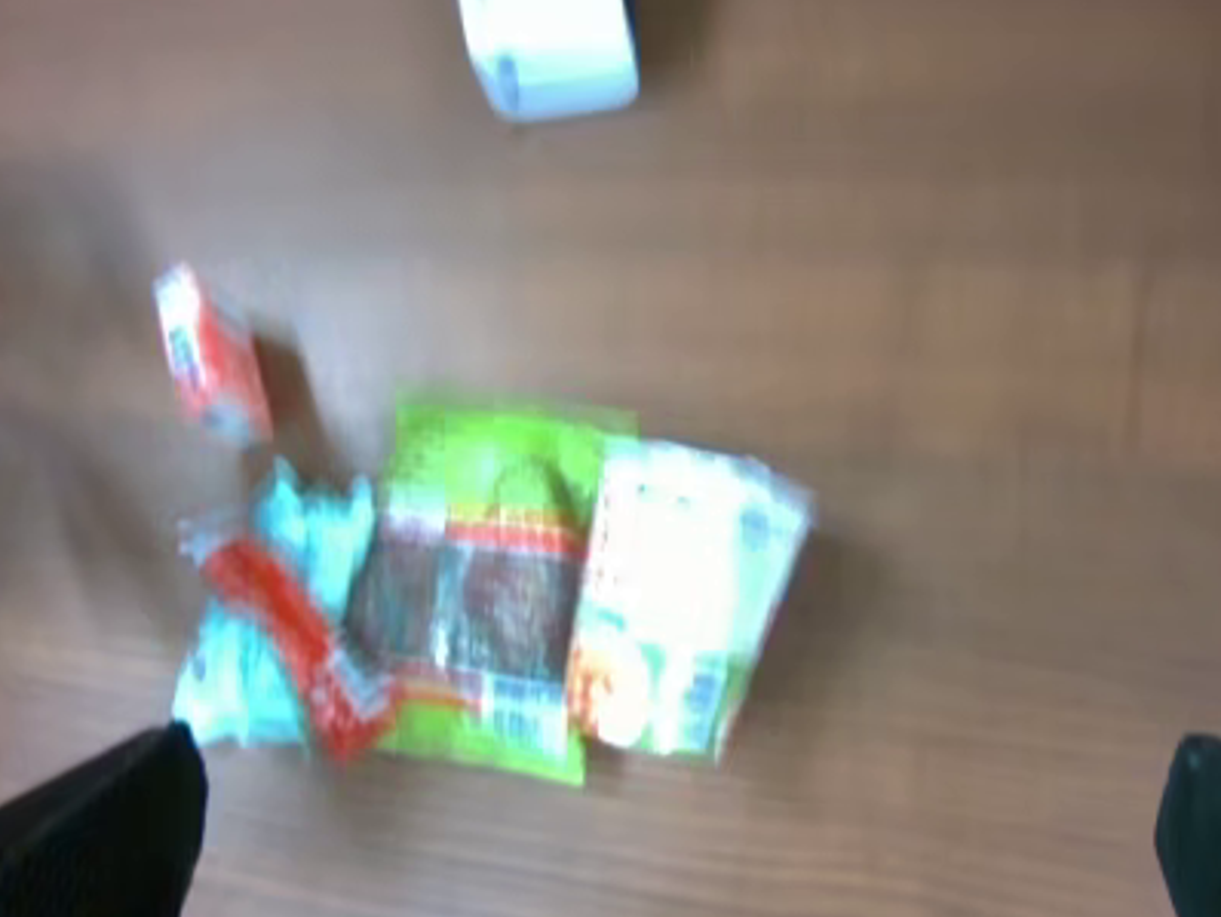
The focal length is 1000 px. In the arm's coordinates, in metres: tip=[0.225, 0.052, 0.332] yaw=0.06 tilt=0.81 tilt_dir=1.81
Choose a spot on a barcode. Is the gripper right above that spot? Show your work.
Barcode: at (523, 706)
Spot straight below the gripper: (843, 795)
Offset right in the picture ≈ -0.131 m
Offset up in the picture ≈ 0.034 m
Picture right, in the arm's axes = (cos(yaw), sin(yaw)) = (cos(0.06), sin(0.06)) = (0.998, 0.060)
Picture up, in the arm's axes = (-sin(yaw), cos(yaw)) = (-0.060, 0.998)
Move = offset right × picture right + offset up × picture up = -0.131 × (0.998, 0.060) + 0.034 × (-0.060, 0.998) = (-0.133, 0.026) m
New position = tip + move = (0.225, 0.052) + (-0.133, 0.026) = (0.092, 0.078) m
Distance to move = √((-0.133)² + 0.026²) = 0.136 m
Lined up (within 0.02 m)? 0.136 ≥ 0.02, so no
